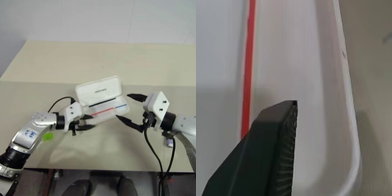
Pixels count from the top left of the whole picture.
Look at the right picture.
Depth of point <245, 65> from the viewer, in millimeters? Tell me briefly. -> Measured from the camera, point <245, 65> is 147 millimeters away.
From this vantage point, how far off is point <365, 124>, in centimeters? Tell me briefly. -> Seen from the camera, point <365, 124> lies at a depth of 12.5 centimeters.
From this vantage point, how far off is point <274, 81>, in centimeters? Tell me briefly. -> In this image, the depth of point <274, 81> is roughly 14.7 centimeters.
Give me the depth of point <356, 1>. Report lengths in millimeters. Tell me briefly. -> From the lens, point <356, 1> is about 159 millimeters away.
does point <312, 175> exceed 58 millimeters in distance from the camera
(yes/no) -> Yes.
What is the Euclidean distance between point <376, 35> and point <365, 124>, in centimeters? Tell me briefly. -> Taking depth into account, point <376, 35> and point <365, 124> are 4.6 centimeters apart.
